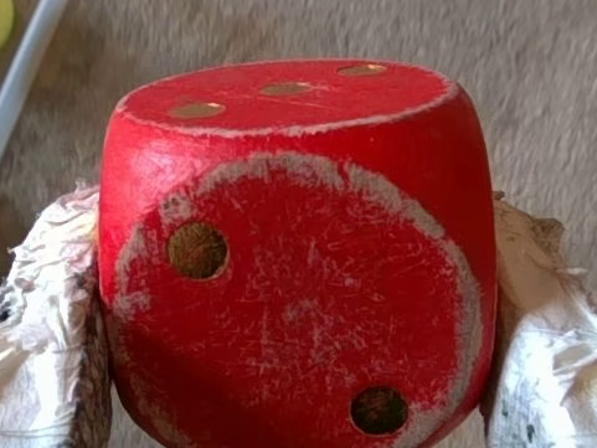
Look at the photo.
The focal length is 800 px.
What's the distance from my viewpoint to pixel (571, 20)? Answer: That's 60.7 cm.
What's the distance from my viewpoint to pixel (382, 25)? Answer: That's 59.5 cm.
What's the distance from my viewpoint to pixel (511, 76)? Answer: That's 60.4 cm.
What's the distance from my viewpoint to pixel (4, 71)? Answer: That's 56.9 cm.
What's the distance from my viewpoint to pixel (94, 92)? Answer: That's 57.9 cm.
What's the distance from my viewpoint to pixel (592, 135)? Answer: That's 61.1 cm.
